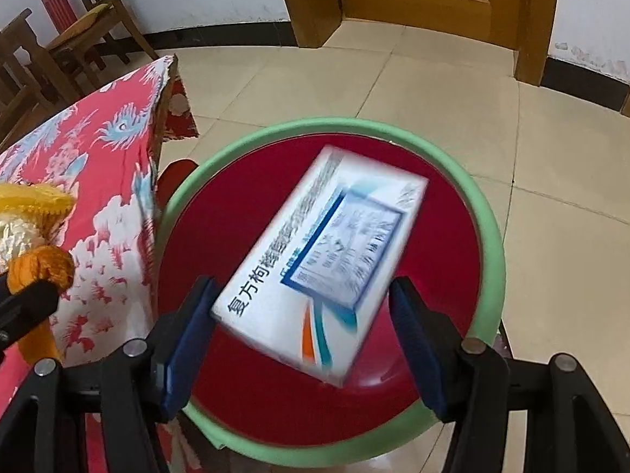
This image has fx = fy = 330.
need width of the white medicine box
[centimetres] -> 4.6 centimetres
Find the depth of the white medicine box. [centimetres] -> 11.1 centimetres
